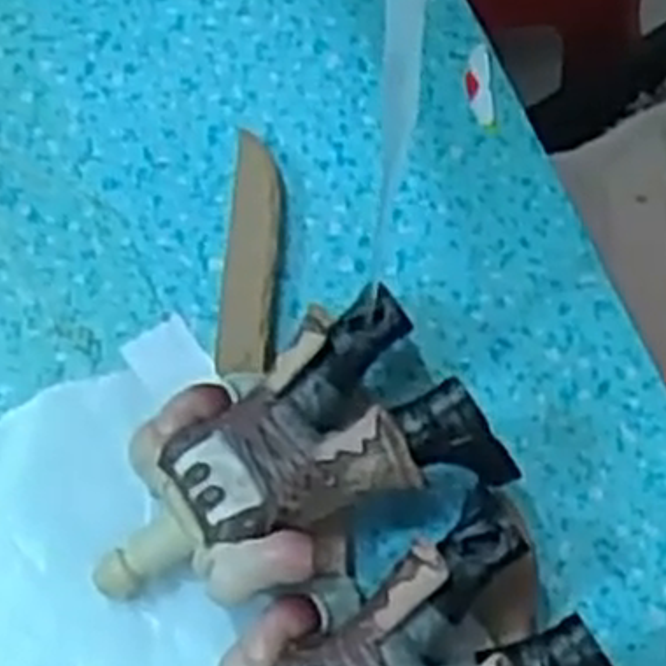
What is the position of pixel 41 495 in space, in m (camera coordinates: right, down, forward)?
(-0.045, 0.025, 0.210)

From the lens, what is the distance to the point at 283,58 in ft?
0.792

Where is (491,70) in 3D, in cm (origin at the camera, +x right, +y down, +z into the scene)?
(2.9, -4.8, 24.3)

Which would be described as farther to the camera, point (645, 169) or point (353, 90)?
point (645, 169)

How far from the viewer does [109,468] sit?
0.212 m

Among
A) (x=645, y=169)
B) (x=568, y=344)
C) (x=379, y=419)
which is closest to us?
(x=379, y=419)

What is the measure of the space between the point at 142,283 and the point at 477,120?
6.7 centimetres

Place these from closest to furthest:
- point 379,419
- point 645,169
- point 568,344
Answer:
point 379,419 → point 568,344 → point 645,169

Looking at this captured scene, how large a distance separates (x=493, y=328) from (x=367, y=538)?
4.2 cm

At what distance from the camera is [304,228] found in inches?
9.10

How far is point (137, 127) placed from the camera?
23.8 cm

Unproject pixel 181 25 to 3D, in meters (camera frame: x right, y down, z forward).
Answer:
(-0.028, -0.057, 0.245)

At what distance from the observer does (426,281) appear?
0.743 ft

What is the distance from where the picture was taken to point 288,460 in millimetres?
193

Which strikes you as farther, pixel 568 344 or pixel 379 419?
pixel 568 344

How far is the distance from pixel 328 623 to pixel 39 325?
7.0 centimetres

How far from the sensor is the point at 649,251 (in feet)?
1.245

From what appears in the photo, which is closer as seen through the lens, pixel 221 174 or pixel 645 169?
pixel 221 174

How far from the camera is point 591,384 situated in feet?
0.719

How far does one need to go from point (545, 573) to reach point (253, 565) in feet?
0.159

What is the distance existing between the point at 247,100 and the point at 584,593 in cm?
10.4

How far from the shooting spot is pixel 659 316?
0.369 metres

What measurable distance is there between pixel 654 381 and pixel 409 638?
6.4 cm
